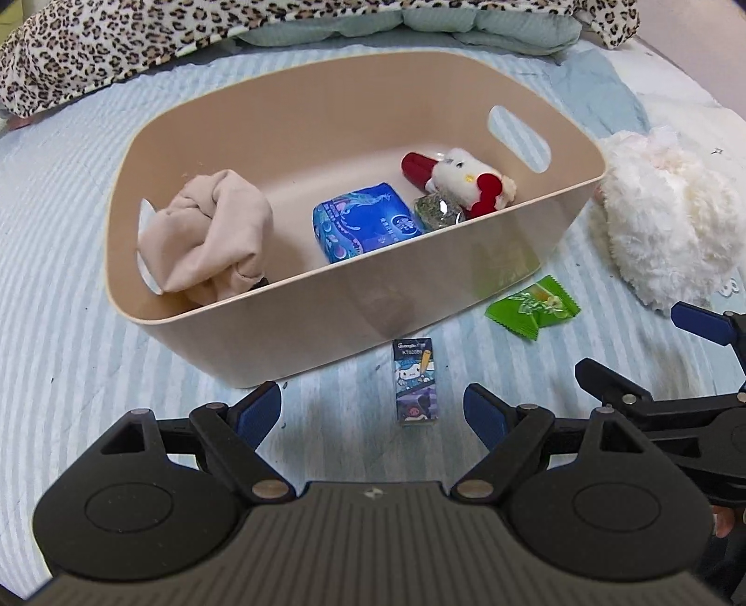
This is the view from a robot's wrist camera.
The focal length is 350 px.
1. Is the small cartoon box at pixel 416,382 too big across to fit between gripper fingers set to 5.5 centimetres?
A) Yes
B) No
B) No
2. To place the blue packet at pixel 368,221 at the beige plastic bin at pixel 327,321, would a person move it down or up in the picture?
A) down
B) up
A) down
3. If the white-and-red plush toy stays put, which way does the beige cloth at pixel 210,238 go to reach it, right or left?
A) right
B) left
A) right
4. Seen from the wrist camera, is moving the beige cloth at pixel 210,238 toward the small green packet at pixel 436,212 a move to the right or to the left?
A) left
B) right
B) right
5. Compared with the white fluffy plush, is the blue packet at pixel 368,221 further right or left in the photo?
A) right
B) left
B) left
